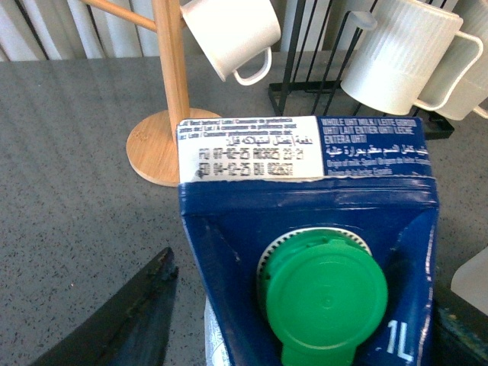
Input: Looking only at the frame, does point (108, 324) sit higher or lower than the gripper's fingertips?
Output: Lower.
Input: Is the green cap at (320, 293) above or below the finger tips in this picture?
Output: Below.
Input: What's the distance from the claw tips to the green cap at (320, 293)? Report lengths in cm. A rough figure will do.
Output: Roughly 3 cm.
